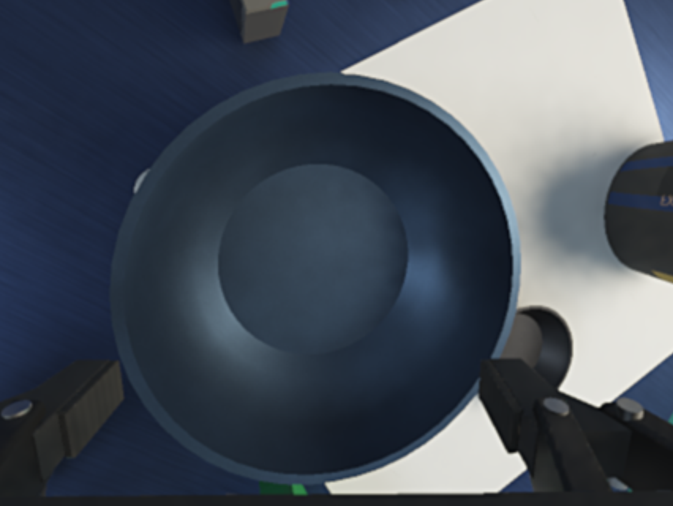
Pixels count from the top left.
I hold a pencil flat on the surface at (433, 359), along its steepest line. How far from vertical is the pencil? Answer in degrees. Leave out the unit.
26
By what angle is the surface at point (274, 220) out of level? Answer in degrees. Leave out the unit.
0
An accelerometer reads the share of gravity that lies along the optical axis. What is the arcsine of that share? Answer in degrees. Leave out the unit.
72
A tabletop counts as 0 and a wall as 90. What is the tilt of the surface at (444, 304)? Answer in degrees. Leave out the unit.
53
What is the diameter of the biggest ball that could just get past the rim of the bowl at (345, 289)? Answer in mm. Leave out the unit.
145
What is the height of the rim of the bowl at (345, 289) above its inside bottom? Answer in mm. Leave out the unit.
47
